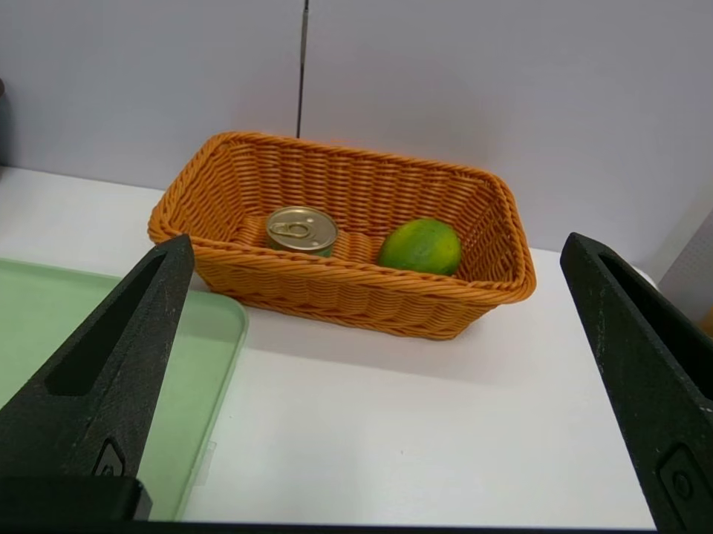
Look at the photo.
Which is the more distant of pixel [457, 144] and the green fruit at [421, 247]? pixel [457, 144]
